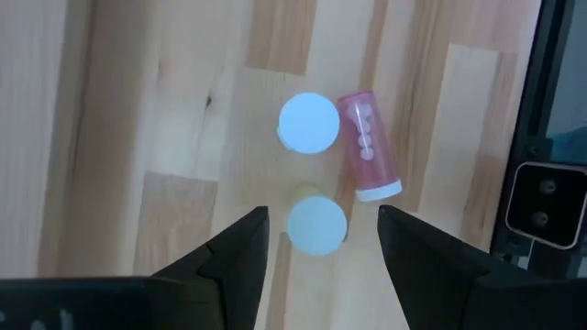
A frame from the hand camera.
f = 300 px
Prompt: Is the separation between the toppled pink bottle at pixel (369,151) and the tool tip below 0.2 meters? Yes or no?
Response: Yes

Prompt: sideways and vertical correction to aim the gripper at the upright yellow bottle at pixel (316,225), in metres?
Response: Left by 0.001 meters, then down by 0.012 meters

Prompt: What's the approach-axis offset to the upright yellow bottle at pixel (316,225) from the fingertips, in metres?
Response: 0.016 meters

